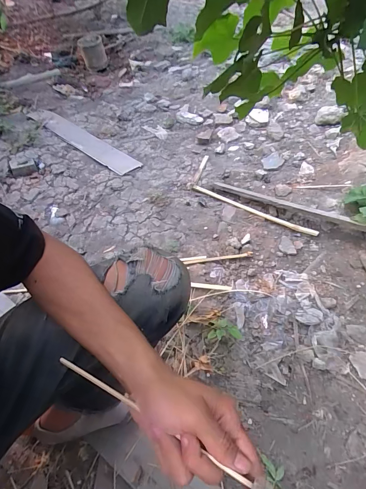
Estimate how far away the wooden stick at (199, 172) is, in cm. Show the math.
Endpoints: (207, 155), (193, 185)
True size ≈ 14.5 cm
Size in pixels = √((207 - 193)² + (185 - 155)²) = 33 px
Focal length ≈ 300 px
Depth = focal length × true size / size in pixels = 300 × 14.5 / 33 = 131.8 cm
